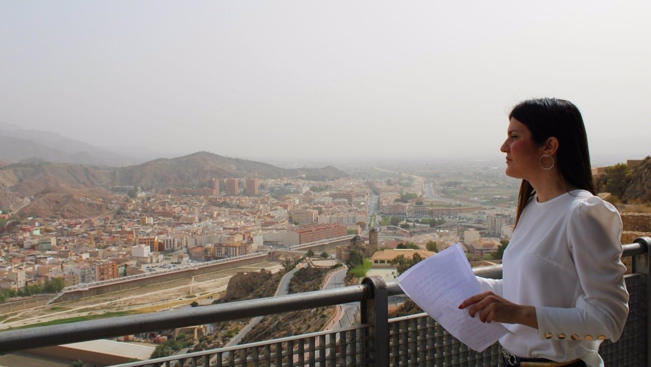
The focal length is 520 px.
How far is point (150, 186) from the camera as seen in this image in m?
35.4

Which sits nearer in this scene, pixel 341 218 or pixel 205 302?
pixel 205 302

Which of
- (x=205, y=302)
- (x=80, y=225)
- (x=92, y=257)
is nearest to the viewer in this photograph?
(x=205, y=302)

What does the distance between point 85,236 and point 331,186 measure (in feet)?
53.5

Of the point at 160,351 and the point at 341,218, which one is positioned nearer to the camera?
the point at 160,351

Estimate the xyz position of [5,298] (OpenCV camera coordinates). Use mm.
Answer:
(-10361, 3715, 16938)

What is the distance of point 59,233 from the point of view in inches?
1043

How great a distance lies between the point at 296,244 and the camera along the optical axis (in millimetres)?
23828

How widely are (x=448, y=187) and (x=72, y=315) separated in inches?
980

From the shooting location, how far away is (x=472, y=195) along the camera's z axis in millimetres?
31359

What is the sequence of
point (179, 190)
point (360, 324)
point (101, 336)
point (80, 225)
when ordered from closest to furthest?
point (101, 336) → point (360, 324) → point (80, 225) → point (179, 190)

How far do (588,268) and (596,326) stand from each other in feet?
0.38

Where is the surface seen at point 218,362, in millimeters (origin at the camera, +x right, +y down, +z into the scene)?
(-274, 456, 1334)

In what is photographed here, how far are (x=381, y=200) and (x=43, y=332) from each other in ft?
100

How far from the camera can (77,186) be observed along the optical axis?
32344 millimetres

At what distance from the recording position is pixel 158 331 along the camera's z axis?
4.27 feet

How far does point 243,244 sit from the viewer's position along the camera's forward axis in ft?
77.8

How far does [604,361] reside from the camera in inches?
87.7

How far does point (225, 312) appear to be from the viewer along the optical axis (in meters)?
1.33

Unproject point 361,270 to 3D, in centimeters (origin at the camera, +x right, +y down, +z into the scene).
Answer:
(69, 165, 998)

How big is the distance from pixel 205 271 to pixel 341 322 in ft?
61.9

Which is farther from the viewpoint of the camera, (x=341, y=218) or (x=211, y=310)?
(x=341, y=218)

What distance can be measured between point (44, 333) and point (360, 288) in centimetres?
83
